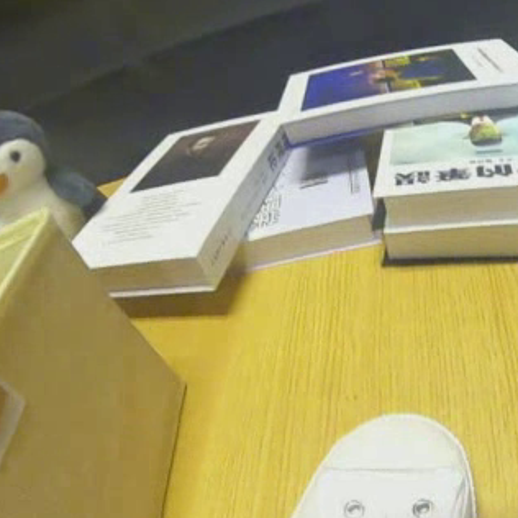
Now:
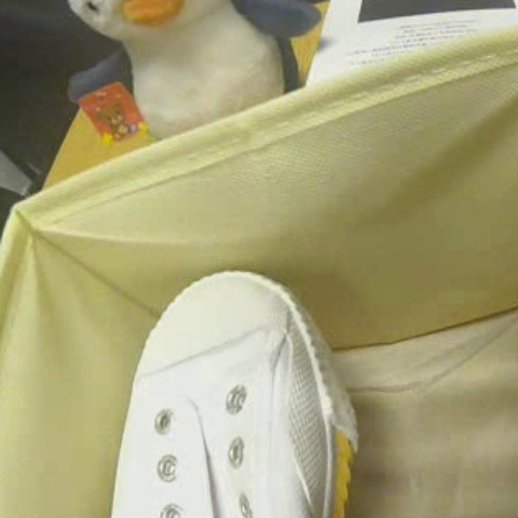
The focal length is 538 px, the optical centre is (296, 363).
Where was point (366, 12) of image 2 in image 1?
[141, 183]
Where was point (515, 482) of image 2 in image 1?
hidden
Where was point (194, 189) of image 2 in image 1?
out of view
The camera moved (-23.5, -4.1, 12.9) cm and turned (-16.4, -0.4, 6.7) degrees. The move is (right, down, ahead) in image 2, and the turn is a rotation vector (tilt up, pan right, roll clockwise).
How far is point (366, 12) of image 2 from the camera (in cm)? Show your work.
Same point in image 1: (141, 183)
Lens distortion: too large to triangulate
Estimated depth ~ 29.1 cm
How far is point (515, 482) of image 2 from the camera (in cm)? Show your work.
Same point in image 1: hidden, so can't triangulate
Estimated depth ~ 22.6 cm
